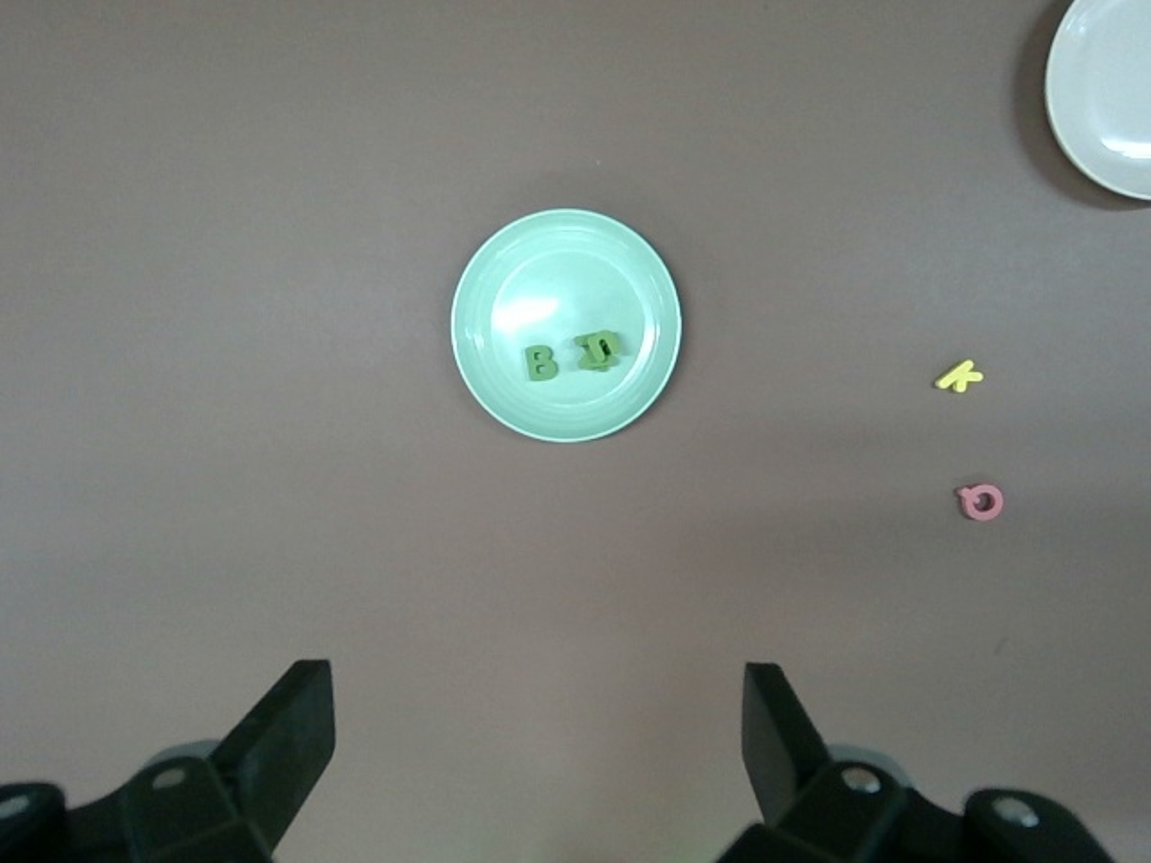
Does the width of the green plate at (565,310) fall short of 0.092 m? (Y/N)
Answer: N.
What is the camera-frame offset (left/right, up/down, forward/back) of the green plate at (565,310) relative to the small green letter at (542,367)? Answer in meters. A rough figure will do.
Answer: right: 0.02, then up: 0.05, then back: 0.00
